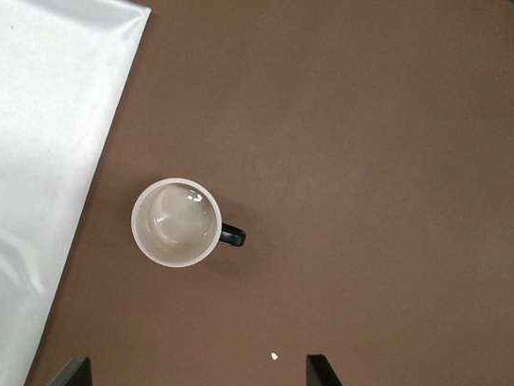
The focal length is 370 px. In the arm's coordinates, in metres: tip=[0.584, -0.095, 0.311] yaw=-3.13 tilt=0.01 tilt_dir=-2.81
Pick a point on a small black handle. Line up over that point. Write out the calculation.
Small black handle: pixel (233, 235)
Where the gripper would land: (210, 247)
Gap right in the image ≈ 0.026 m
Gap up in the image ≈ 0.024 m
Image right, in the arm's axes = (cos(yaw), sin(yaw)) = (cos(-3.13), sin(-3.13)) = (-1.000, -0.012)
Image up, in the arm's axes = (-sin(yaw), cos(yaw)) = (0.012, -1.000)
Move = gap right × image right + gap up × image up = 0.026 × (-1.000, -0.012) + 0.024 × (0.012, -1.000) = (-0.026, -0.024) m
New position = tip + move = (0.584, -0.095) + (-0.026, -0.024) = (0.558, -0.119) m
Length of the move = √((-0.026)² + (-0.024)²) = 0.035 m
Lined up to begin with (within 0.02 m)? 0.035 ≥ 0.02, so no
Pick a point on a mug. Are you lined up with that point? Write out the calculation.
Mug: pixel (178, 228)
Where the gripper would land: (210, 247)
Gap right in the image ≈ -0.040 m
Gap up in the image ≈ 0.025 m
Image right, in the arm's axes = (cos(yaw), sin(yaw)) = (cos(-3.13), sin(-3.13)) = (-1.000, -0.012)
Image up, in the arm's axes = (-sin(yaw), cos(yaw)) = (0.012, -1.000)
Move = gap right × image right + gap up × image up = -0.040 × (-1.000, -0.012) + 0.025 × (0.012, -1.000) = (0.040, -0.025) m
New position = tip + move = (0.584, -0.095) + (0.040, -0.025) = (0.624, -0.120) m
Length of the move = √(0.040² + (-0.025)²) = 0.047 m
Lined up (within 0.02 m)? 0.047 ≥ 0.02, so no
